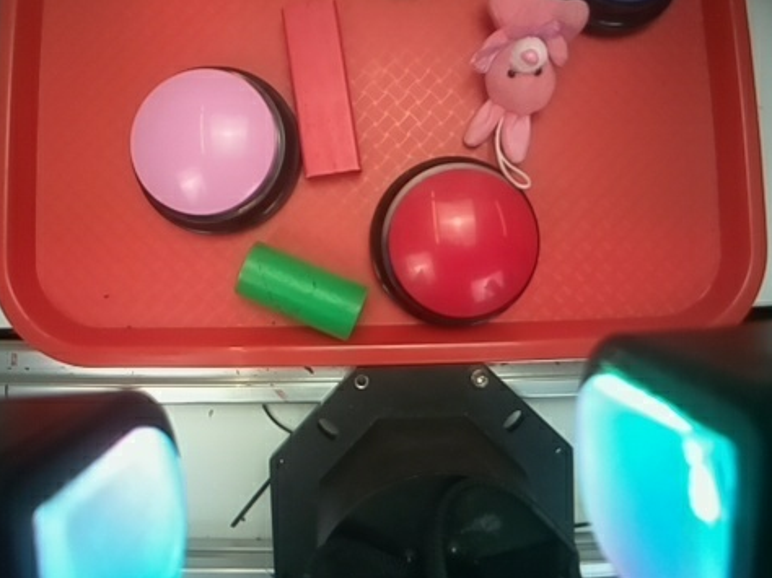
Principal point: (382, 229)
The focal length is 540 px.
where is the pink button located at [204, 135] relative to the camera? answer as x, y, z in centimetres, using x right, y down, z forward.
Answer:
-8.8, -4.6, 26.3
Determine the 3D coordinates of the small pink plush animal in the camera frame, defined as x right, y down, z forward, and express them in centimetres.
Answer:
6.6, -8.3, 25.9
